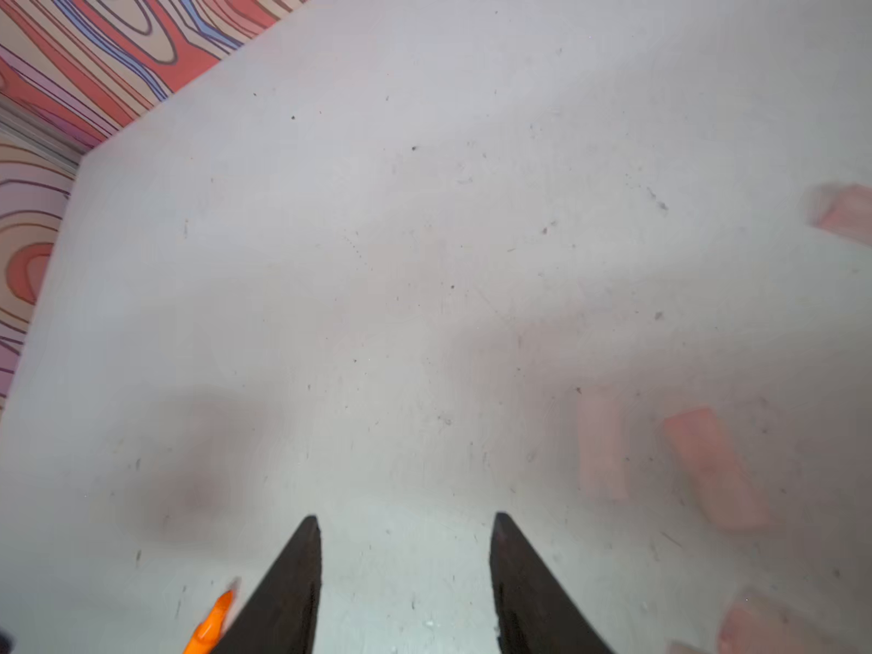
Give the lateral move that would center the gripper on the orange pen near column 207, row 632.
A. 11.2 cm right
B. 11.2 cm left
B
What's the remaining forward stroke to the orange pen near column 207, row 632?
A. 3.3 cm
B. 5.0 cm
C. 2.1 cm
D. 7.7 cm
B
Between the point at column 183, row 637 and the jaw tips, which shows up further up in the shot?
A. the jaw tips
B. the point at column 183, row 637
A
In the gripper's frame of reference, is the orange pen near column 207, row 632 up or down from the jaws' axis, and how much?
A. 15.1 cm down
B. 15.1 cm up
A
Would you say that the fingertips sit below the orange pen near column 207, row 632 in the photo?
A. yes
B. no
B
